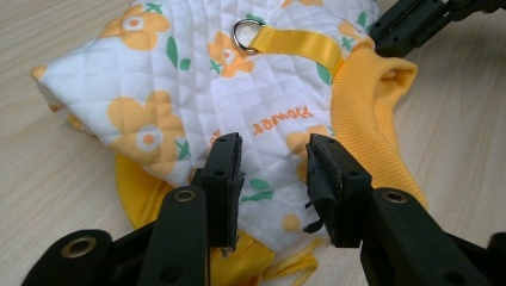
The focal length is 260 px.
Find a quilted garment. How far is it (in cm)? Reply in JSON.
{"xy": [159, 87], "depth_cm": 9.1}
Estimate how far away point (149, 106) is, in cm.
8.7
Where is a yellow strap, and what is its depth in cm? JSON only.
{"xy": [308, 44], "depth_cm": 12.6}
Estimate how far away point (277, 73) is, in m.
0.122
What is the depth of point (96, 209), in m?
0.110
